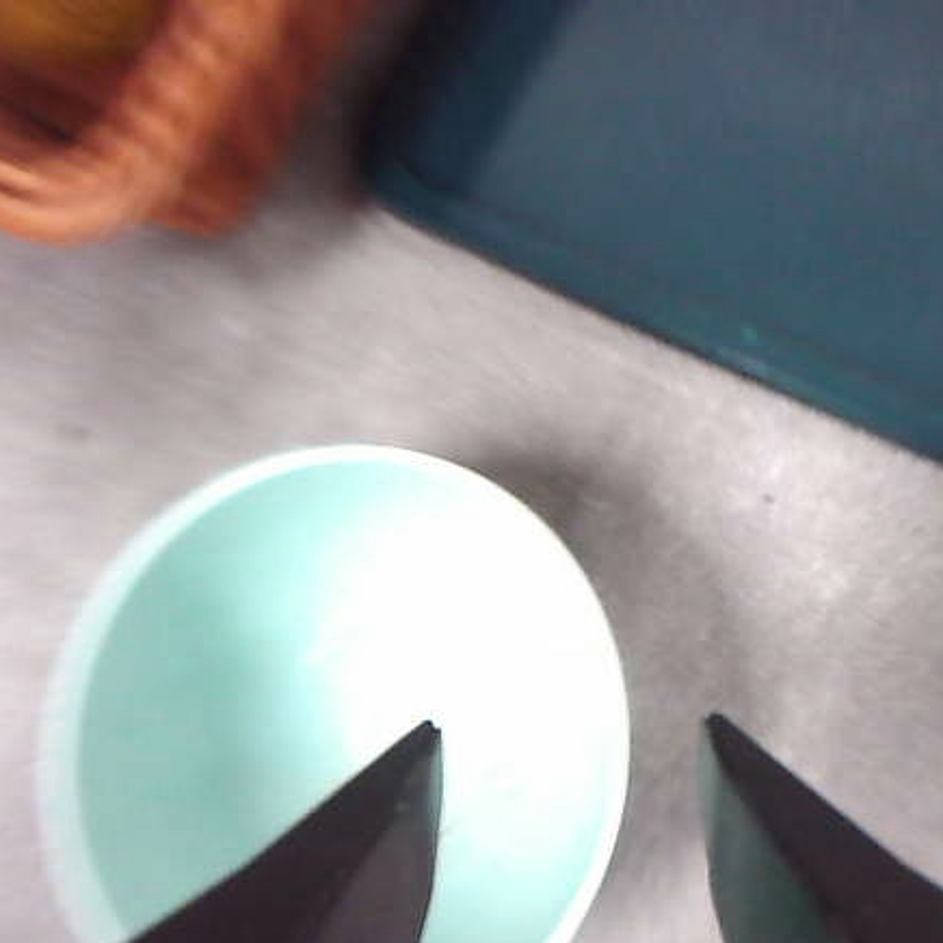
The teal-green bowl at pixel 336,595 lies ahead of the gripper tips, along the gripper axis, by 113 mm.
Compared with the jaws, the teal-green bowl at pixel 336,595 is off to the left.
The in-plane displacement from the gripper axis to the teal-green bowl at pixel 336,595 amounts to 58 mm to the left and 33 mm down.
